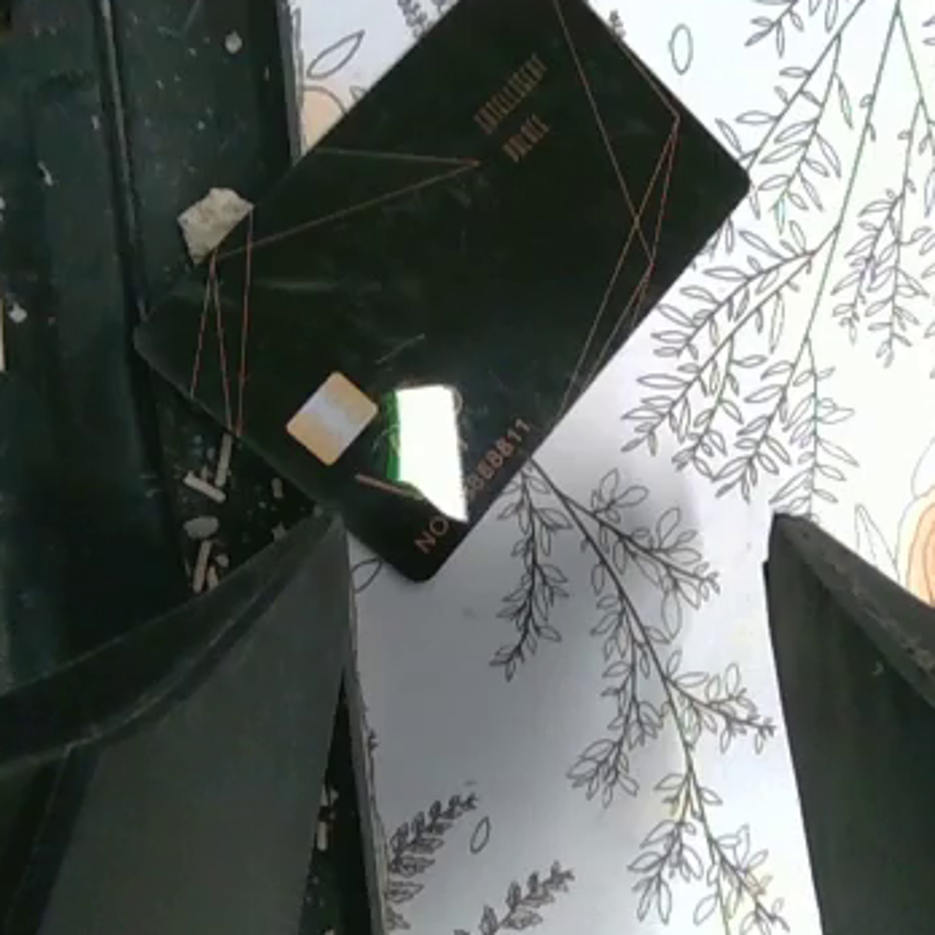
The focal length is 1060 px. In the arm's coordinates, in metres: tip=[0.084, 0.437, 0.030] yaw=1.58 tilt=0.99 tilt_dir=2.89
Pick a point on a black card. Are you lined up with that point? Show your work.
Black card: at (409, 310)
Spot straight below the gripper: (536, 538)
Offset right in the picture ~ -0.020 m
Offset up in the picture ~ 0.033 m
Picture right, in the arm's axes = (cos(yaw), sin(yaw)) = (cos(1.58), sin(1.58)) = (-0.009, 1.000)
Picture up, in the arm's axes = (-sin(yaw), cos(yaw)) = (-1.000, -0.009)
Move = offset right * picture right + offset up * picture up = -0.020 * (-0.009, 1.000) + 0.033 * (-1.000, -0.009) = (-0.033, -0.020) m
Goal = tip + move = (0.084, 0.437) + (-0.033, -0.020) = (0.051, 0.417) m
Distance to move = sqrt((-0.033)**2 + (-0.020)**2) = 0.039 m
Lined up (within 0.02 m)? 0.039 >= 0.02, so no
